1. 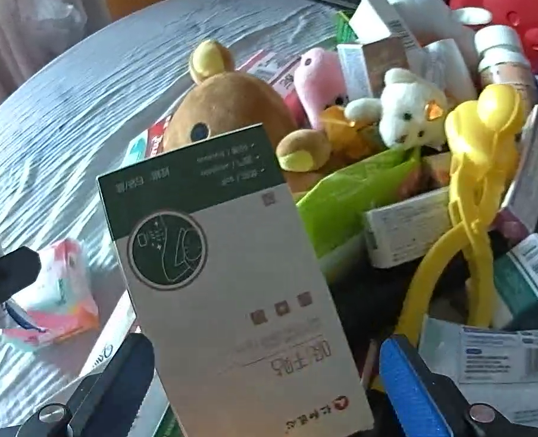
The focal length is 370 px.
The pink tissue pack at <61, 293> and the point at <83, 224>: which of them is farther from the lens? the point at <83, 224>
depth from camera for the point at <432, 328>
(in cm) 14.8 centimeters
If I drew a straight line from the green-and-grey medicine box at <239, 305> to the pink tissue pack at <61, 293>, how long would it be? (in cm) 18.1 centimeters
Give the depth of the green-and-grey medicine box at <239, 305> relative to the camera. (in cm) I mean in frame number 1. 13.1 centimeters
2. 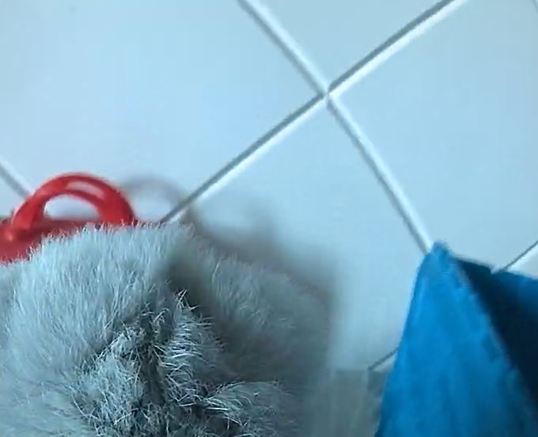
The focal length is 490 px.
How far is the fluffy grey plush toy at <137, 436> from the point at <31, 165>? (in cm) 66.5 centimeters
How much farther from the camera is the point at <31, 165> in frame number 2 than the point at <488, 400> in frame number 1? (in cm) 51.2 centimeters
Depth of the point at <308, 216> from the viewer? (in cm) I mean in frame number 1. 18.3 centimeters
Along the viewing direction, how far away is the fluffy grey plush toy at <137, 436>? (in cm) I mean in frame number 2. 6.9 centimeters
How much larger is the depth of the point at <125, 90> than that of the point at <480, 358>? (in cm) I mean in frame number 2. 33.4 centimeters
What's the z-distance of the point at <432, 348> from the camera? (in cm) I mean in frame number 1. 14.4 centimeters
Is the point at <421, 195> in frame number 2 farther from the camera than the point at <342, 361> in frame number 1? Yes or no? yes
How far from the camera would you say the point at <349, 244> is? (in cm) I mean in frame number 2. 73.8 centimeters
